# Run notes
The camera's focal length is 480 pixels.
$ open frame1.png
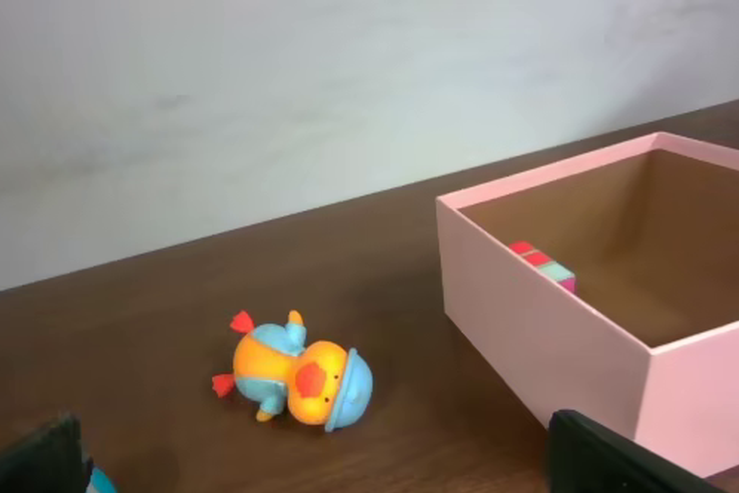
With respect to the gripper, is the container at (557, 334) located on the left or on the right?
right
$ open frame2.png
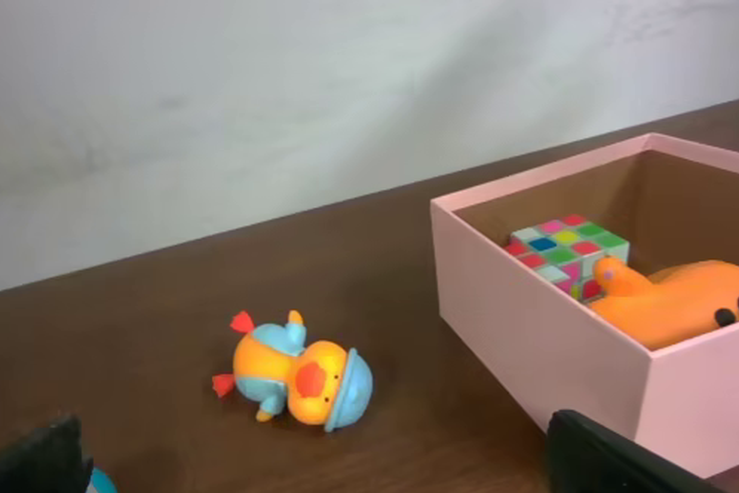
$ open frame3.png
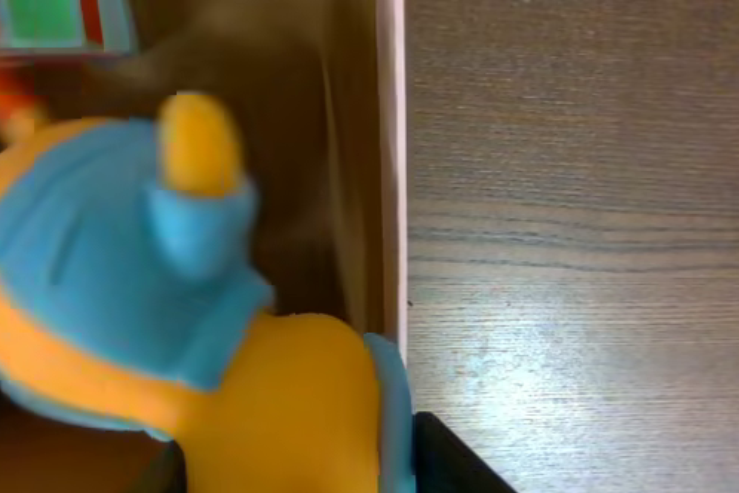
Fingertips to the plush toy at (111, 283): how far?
approx. 4.9 cm
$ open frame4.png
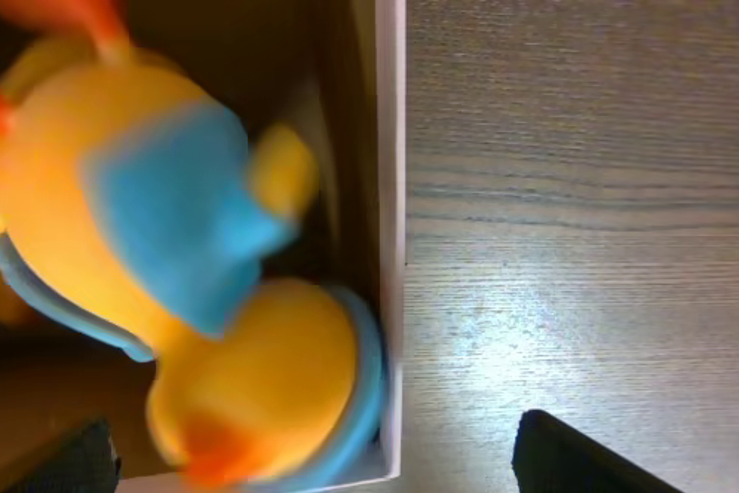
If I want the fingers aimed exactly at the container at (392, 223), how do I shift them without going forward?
1.6 cm right, 3.6 cm up
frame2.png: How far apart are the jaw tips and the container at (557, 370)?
approx. 19.6 cm
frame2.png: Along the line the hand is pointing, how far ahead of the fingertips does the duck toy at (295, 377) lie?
approx. 16.8 cm
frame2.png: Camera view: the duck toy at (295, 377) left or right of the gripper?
left
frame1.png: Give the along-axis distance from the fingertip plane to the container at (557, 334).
approx. 13.2 cm
